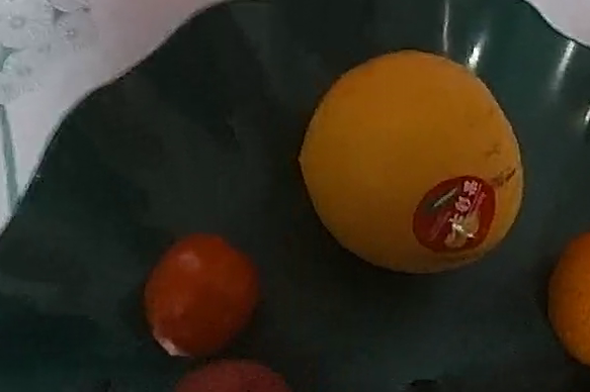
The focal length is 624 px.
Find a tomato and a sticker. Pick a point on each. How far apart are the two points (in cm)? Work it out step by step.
Tomato: at (199, 293), depth ≈ 14.4 cm
Sticker: at (455, 215), depth ≈ 13.2 cm
Offset in the image plane ≈ 6.0 cm
Depth offset = 14.4 - 13.2 = 1.2 cm
Total distance = √(offset in the image plane² + depth offset²) = √(6.0² + 1.2²) = 6.1 cm
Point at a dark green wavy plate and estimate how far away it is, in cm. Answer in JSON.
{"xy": [92, 202], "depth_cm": 15.4}
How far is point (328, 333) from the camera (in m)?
0.17
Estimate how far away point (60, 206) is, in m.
0.15
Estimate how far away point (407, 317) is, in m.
0.17
